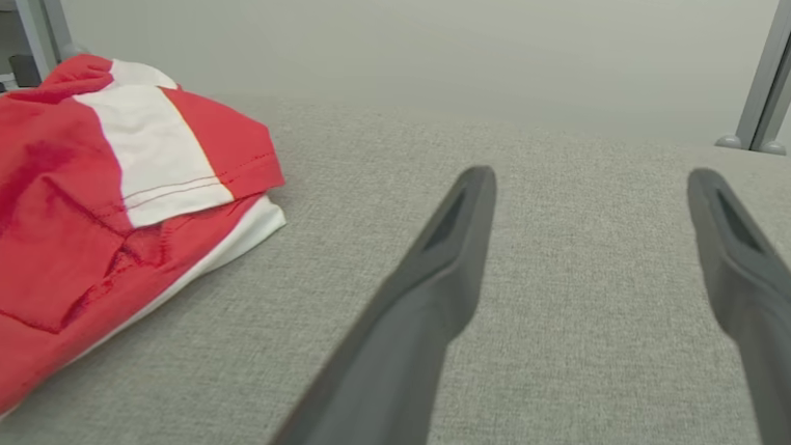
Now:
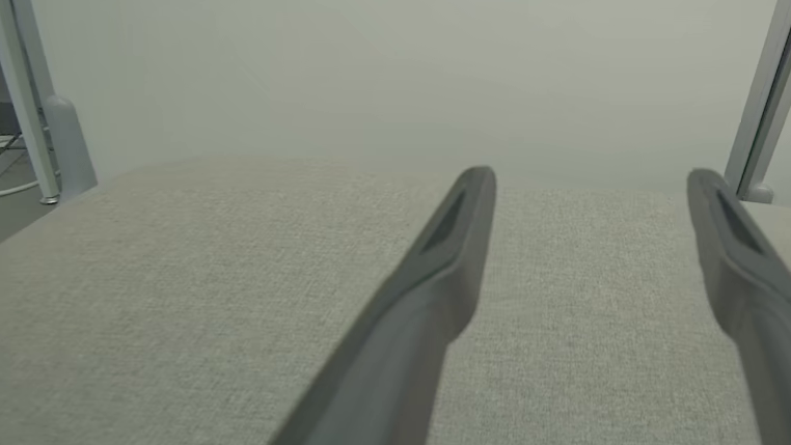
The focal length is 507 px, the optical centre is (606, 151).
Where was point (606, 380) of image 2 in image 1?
[604, 306]
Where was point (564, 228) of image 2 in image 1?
[568, 167]
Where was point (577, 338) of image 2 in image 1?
[577, 267]
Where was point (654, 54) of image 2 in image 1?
[667, 5]
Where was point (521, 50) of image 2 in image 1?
out of view
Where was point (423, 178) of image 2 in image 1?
[429, 119]
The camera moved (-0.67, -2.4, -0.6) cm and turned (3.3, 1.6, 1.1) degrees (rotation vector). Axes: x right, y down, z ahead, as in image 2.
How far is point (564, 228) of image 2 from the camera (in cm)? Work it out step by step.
Match in image 1: (568, 167)
Lens distortion: small
Without the rotation = (568, 167) rotated by (-3.3, -1.6, -1.1) degrees = (554, 197)
Disparity in y = 197 - 228 = -31 px
Pixels from centre = 197 - 151 = 46 px
Depth = (focal length × move down - pixels from centre × move ahead) / disparity = (507 × (-2.4) - 46 × (-0.6)) / (-31) = (-1216.8 - (-27.6)) / (-31) = -1189.2 / (-31) = 38.4 cm
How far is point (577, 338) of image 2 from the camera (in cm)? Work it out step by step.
Match in image 1: (577, 267)
Lens distortion: small
Without the rotation = (577, 267) rotated by (-3.3, -1.6, -1.1) degrees = (565, 299)
Disparity in y = 299 - 338 = -39 px
Pixels from centre = 299 - 151 = 148 px
Depth = (focal length × move down - pixels from centre × move ahead) / disparity = (507 × (-2.4) - 148 × (-0.6)) / (-39) = (-1216.8 - (-88.8)) / (-39) = -1128 / (-39) = 28.9 cm
